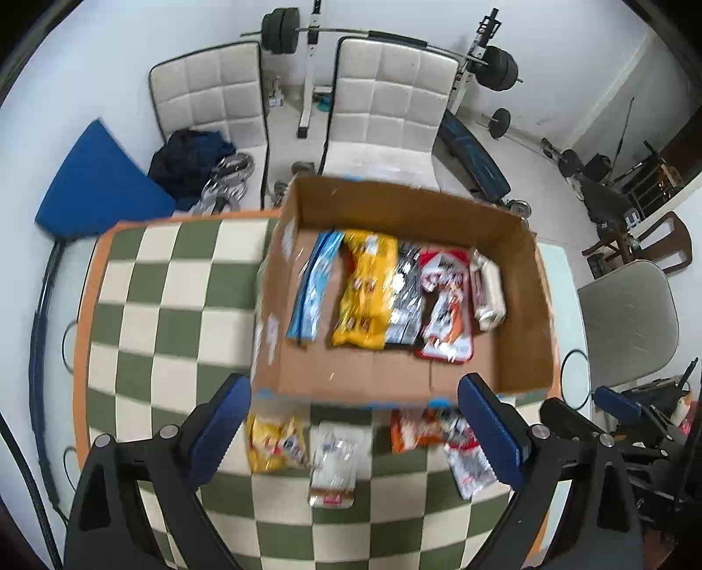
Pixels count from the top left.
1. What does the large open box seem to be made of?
Brown cardboard
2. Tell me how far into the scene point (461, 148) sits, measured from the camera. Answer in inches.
roughly 54.0 inches
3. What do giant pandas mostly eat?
Bamboo
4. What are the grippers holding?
They don't appear to be holding anything.
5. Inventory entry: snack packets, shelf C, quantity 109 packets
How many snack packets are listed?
The entry lists 109 packets.
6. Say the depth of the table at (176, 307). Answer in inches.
roughly 13.4 inches
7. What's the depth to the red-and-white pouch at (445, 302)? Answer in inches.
roughly 14.6 inches
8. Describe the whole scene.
An open box of colourful packets sits on a table with a green and cream checkered cover, and more packets lie in front of it. Two robot arms reach in from the bottom of the view. Behind the table are pale padded chairs and a barbell on a rack.
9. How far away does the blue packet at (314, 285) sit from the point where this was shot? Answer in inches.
roughly 13.6 inches
